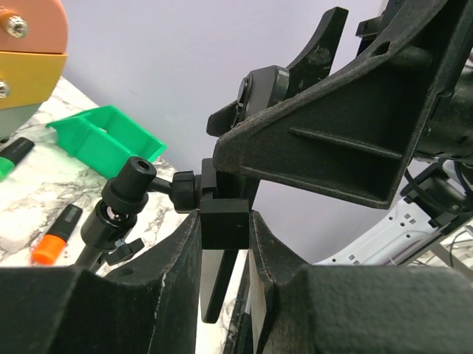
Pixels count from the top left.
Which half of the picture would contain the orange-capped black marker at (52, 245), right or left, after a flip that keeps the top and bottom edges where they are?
right
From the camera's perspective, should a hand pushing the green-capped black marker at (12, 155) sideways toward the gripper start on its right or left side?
left
